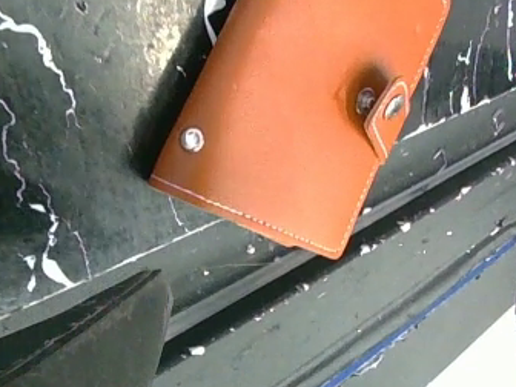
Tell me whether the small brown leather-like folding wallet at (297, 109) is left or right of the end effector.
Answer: Going by the photo, left.
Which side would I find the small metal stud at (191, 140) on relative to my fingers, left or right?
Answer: Left, as far as I can tell.
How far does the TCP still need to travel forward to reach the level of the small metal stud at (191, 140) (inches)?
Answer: Estimated 1.3 in.
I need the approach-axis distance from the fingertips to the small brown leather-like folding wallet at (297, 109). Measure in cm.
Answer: Roughly 5.1 cm.
